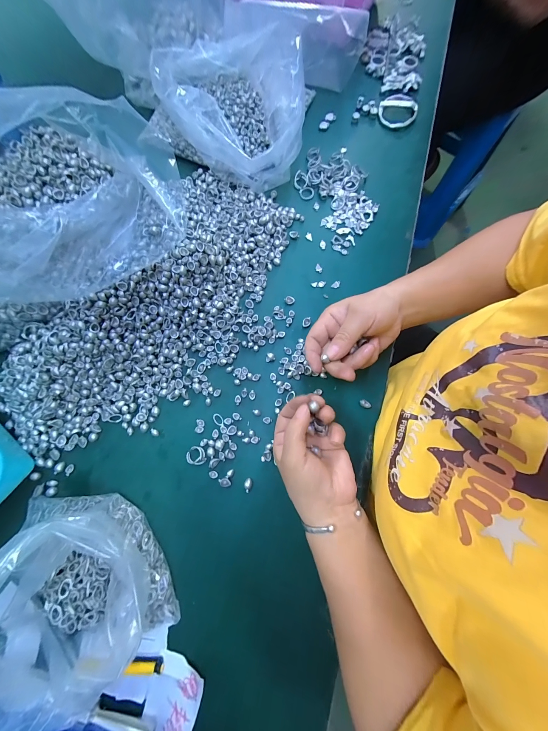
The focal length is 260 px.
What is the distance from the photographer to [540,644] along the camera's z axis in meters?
0.101

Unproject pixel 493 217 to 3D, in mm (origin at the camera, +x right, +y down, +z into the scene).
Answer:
(1079, -726, 1263)

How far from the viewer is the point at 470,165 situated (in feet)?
2.732

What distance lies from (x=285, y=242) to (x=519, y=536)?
0.368 meters

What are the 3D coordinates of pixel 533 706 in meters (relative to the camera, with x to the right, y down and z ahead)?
(0.103, 0.136, 0.102)

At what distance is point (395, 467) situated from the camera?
209 millimetres

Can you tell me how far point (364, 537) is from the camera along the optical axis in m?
0.224

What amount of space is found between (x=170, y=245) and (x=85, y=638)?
434 millimetres

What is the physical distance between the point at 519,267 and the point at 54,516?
0.544 meters

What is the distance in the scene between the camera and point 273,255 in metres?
0.363

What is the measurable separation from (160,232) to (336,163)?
281mm

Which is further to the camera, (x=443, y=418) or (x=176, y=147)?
(x=176, y=147)

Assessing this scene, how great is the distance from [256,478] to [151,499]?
12.3 cm

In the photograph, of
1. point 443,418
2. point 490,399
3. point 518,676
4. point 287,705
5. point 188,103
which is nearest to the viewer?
point 518,676

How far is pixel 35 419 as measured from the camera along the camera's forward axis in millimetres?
301

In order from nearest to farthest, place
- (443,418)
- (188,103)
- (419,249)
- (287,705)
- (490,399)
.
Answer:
(490,399), (443,418), (287,705), (188,103), (419,249)

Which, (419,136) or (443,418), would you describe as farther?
(419,136)

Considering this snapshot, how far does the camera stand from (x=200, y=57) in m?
0.344

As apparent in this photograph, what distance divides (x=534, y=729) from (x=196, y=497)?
27.8 centimetres

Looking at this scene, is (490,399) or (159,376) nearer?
(490,399)

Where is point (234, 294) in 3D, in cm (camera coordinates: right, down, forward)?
(-5.4, -9.7, 35.0)

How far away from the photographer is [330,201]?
0.382m

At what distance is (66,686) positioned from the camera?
0.221 meters
